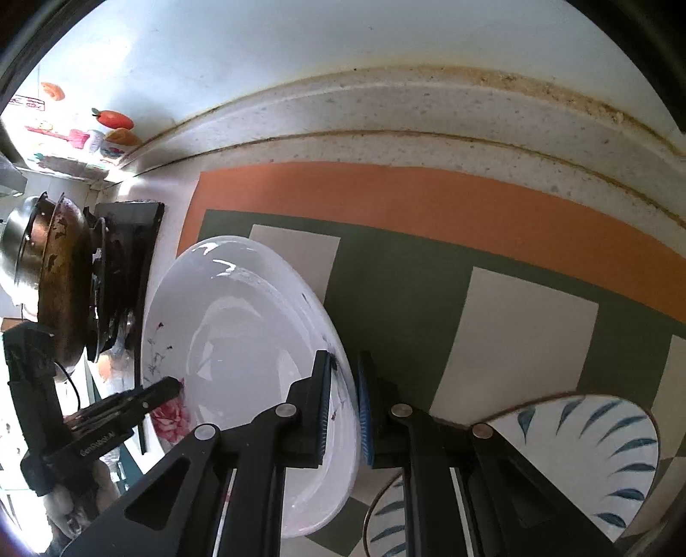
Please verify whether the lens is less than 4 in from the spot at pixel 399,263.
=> No.
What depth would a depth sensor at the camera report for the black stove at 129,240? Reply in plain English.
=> Approximately 12 in.
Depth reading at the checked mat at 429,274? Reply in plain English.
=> That's 5 in.
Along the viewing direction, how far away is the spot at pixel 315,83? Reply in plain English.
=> Close to 5 in.
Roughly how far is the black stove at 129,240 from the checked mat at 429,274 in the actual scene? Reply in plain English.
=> Looks like 17 in.
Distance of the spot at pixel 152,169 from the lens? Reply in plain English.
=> The depth is 12 in.
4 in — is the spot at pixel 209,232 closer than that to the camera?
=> No.
